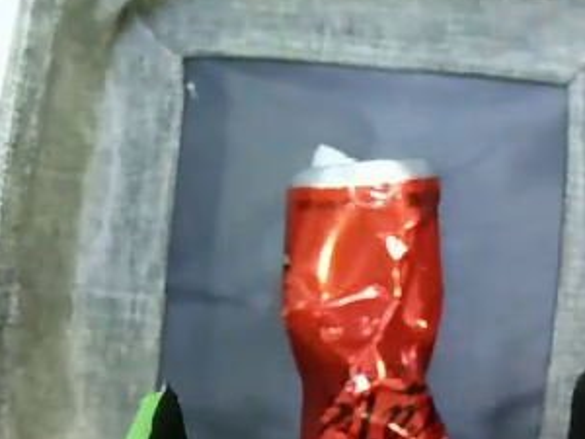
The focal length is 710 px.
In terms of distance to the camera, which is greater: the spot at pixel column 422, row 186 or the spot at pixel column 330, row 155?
spot at pixel column 330, row 155
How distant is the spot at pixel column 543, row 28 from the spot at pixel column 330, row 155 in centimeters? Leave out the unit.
9.4
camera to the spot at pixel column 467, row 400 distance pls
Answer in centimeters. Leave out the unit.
25.9
